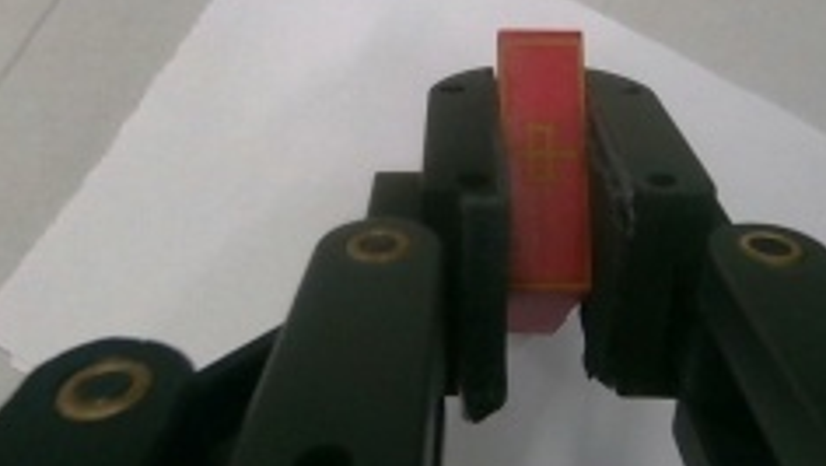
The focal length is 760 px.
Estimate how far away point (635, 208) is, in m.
0.084
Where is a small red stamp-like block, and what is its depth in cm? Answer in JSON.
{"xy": [544, 106], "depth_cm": 10.6}
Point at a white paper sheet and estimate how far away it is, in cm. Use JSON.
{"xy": [358, 8], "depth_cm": 14.2}
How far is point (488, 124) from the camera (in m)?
0.101
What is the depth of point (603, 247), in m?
0.094
